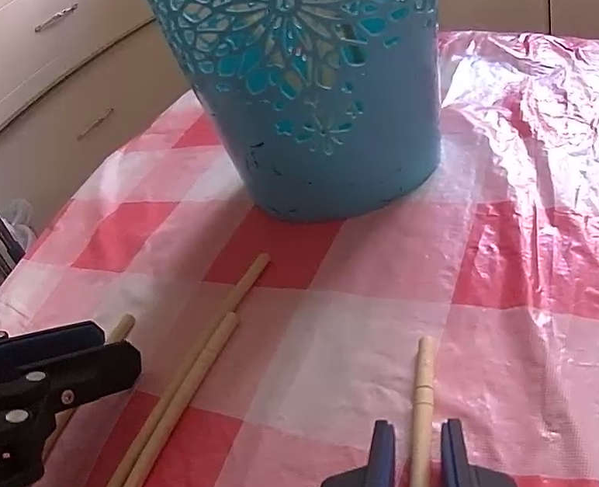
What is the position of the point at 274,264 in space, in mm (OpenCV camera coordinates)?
(-11, 9, 203)

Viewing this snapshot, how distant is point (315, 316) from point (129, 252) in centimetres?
13.1

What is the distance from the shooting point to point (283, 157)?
0.634 ft

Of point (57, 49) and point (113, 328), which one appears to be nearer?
point (113, 328)

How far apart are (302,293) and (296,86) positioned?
3.06 inches

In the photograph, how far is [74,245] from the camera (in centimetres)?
28.3

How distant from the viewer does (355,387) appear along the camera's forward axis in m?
0.14

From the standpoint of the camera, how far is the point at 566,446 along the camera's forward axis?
0.10 metres

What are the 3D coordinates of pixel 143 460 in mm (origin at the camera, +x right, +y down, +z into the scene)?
(-56, 69, 144)

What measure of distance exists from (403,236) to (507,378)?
78mm

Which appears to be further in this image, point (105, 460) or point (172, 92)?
point (172, 92)

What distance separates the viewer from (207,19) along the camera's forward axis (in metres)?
0.15

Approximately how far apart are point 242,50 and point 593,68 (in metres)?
0.23

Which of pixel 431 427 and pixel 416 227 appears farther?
pixel 416 227

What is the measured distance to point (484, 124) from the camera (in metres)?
0.24

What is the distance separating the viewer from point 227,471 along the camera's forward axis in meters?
0.14

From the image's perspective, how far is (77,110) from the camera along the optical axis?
1.20 meters
